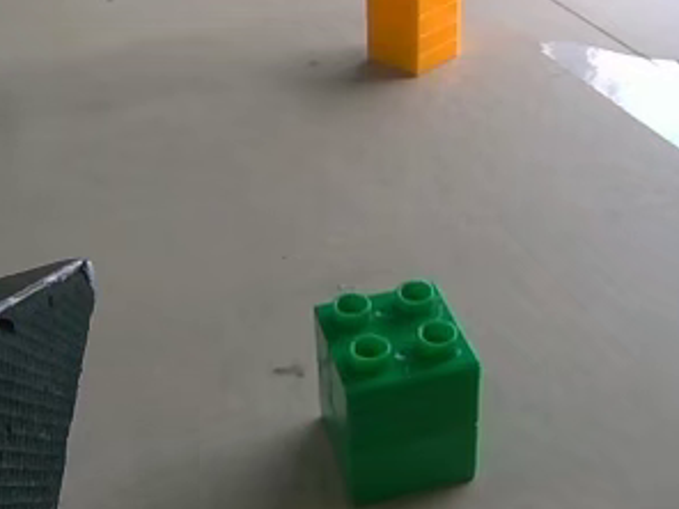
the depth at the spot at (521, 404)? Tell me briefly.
Depth: 9.4 inches.
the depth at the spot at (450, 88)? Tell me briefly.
Depth: 15.4 inches.
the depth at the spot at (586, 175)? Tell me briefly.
Depth: 12.9 inches.
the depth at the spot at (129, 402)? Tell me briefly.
Depth: 9.8 inches.
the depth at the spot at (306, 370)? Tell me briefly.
Depth: 10.0 inches.
